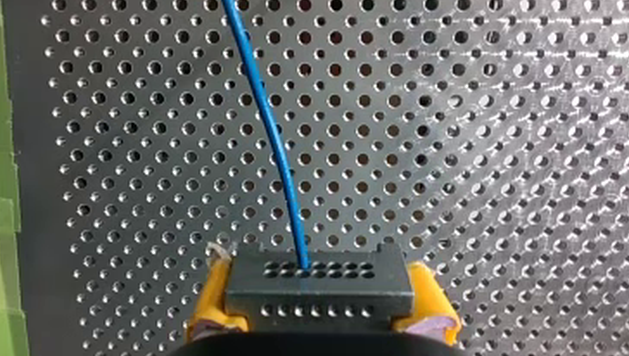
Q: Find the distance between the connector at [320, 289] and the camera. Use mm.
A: About 113 mm from the camera.
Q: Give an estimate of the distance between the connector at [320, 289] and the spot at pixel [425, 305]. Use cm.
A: Somewhere around 2.5 cm.
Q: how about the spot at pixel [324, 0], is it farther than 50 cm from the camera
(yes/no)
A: no
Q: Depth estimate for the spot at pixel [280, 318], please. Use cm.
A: Approximately 11.4 cm.
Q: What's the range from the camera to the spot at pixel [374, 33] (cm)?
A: Maybe 33.1 cm.
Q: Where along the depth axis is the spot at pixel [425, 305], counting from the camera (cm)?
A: The depth is 11.7 cm.
